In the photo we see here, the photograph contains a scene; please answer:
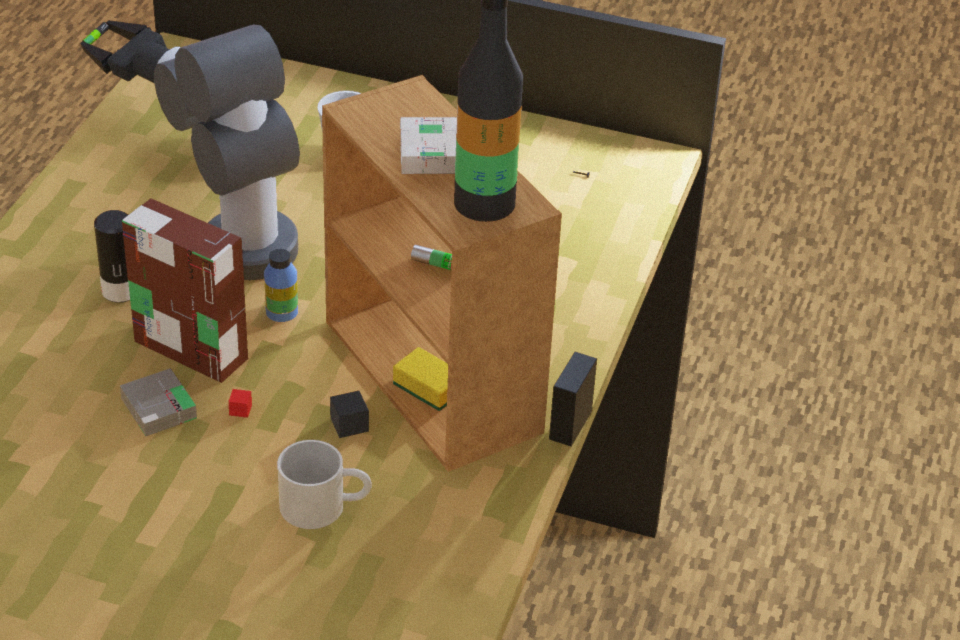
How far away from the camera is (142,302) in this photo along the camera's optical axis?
267.8 cm

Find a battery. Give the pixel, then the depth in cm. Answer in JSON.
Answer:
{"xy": [432, 257], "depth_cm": 257.7}

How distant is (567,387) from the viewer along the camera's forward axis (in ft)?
8.39

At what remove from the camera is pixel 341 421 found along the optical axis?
2.59 metres

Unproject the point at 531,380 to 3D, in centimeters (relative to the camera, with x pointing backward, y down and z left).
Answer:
(-254.9, 7.9, -6.7)

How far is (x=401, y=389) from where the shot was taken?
267.4 centimetres

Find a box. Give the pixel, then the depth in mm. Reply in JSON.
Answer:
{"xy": [186, 289], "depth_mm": 2607}

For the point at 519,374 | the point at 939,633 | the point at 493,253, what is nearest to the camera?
the point at 493,253

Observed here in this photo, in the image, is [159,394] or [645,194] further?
[645,194]

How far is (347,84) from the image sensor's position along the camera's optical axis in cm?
325.0

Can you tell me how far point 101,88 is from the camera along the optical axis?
15.818 feet

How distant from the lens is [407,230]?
2647 millimetres

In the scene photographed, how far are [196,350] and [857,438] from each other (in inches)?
68.96

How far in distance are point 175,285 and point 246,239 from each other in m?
0.24

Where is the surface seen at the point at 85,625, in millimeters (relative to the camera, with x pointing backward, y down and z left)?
(-2349, 369, 476)

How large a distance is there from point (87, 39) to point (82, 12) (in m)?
2.03

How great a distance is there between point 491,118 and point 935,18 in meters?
3.23

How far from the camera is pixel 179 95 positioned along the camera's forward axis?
2932 mm

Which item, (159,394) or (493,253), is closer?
(493,253)
